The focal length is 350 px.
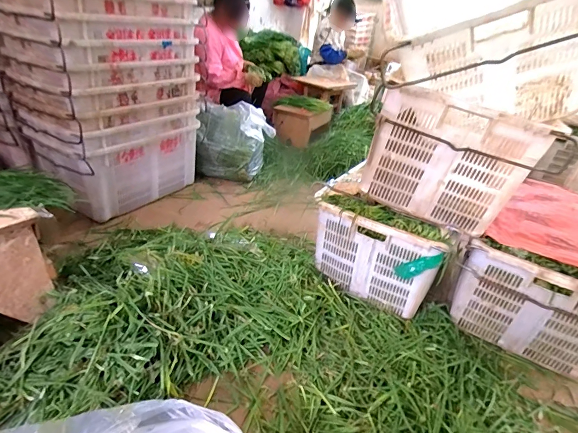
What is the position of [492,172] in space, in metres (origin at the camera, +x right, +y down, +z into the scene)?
(0.515, -0.113, 0.892)

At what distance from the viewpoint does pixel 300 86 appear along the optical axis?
239.8 cm

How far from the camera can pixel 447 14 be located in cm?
120.5

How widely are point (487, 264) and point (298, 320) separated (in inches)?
22.47

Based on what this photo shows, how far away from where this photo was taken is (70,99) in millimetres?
1158

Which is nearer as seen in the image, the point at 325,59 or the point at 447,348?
the point at 447,348

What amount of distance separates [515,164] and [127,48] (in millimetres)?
1281

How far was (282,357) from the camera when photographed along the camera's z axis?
100.7 centimetres

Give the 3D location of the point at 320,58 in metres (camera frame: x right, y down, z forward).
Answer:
(0.232, -1.165, 2.584)

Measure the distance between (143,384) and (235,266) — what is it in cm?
44.2

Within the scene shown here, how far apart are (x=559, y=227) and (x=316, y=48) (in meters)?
2.051

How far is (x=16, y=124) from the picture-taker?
136.6cm

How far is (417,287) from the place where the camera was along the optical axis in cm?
107.9

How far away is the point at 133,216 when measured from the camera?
1545 millimetres

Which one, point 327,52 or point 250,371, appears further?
point 327,52

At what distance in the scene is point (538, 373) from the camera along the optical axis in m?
1.034

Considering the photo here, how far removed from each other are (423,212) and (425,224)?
3.8 centimetres

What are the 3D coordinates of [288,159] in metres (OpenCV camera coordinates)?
(-0.001, -0.327, 2.021)

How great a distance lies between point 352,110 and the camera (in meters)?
2.375

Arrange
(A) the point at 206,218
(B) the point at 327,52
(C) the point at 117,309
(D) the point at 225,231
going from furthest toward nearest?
(B) the point at 327,52
(A) the point at 206,218
(D) the point at 225,231
(C) the point at 117,309

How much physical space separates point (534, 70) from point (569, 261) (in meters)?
0.501

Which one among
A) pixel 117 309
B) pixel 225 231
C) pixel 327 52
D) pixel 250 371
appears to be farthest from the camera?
pixel 327 52

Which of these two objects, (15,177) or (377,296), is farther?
(377,296)
